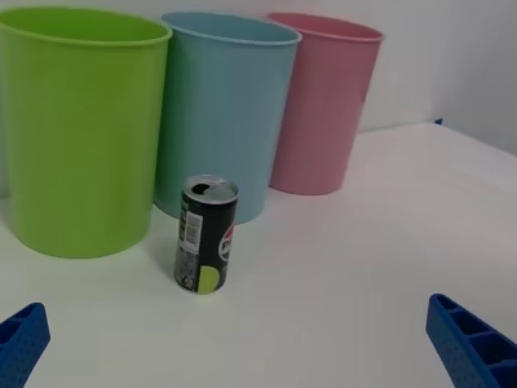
width (the can)	49 millimeters
the can length estimate	110 millimeters
